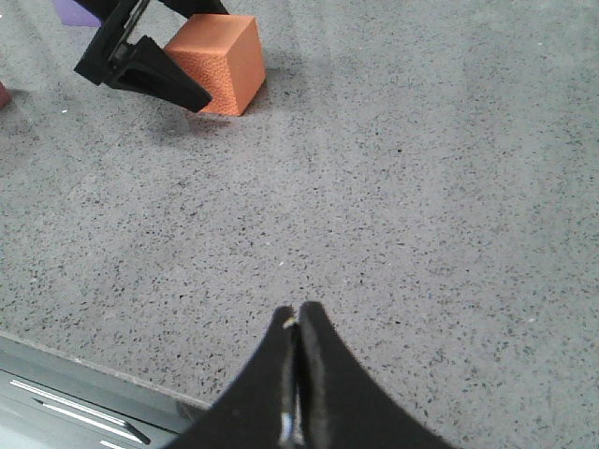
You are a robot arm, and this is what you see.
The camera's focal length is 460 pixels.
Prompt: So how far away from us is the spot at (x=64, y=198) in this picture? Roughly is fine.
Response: Approximately 36 cm.

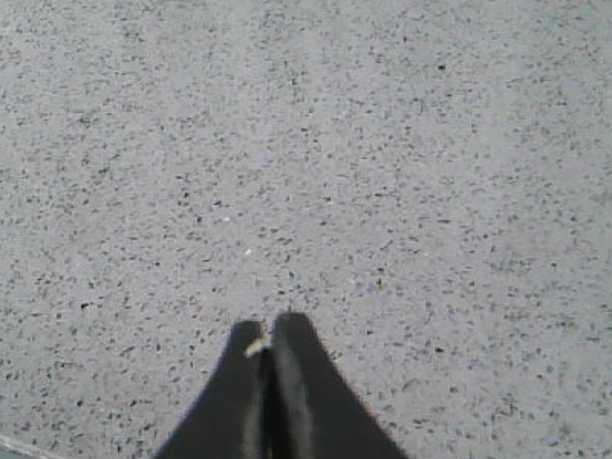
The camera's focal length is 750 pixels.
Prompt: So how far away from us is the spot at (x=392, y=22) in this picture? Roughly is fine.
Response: Approximately 37 cm.

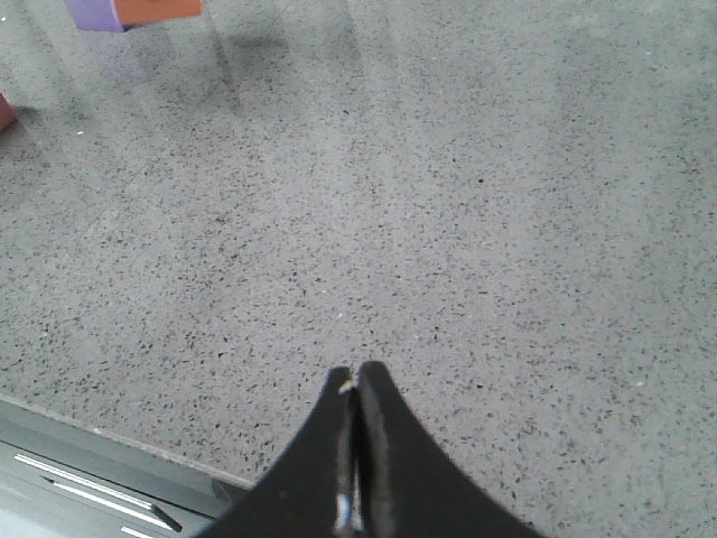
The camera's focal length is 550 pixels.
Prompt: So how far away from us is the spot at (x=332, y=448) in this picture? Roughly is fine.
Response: Approximately 8 cm.

